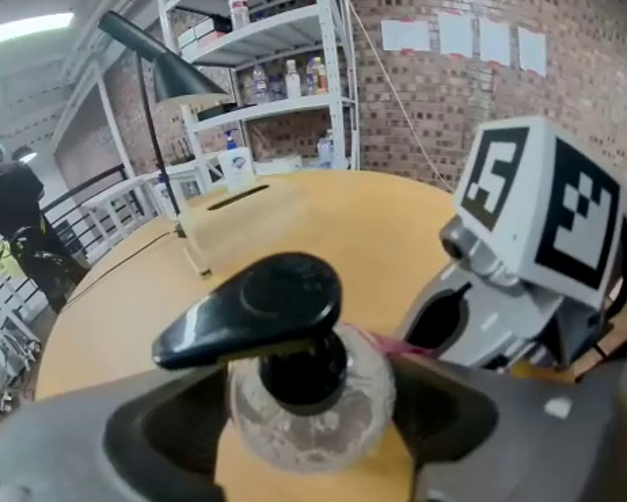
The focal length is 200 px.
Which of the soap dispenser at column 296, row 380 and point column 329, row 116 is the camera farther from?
point column 329, row 116
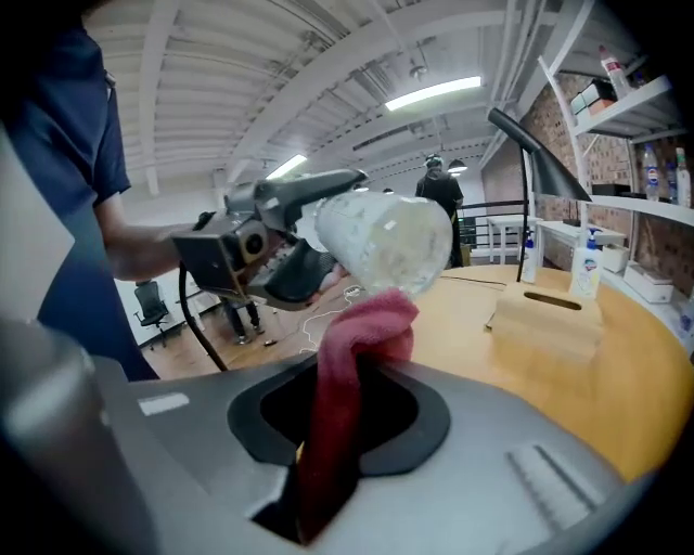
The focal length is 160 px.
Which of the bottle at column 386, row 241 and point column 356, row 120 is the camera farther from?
point column 356, row 120
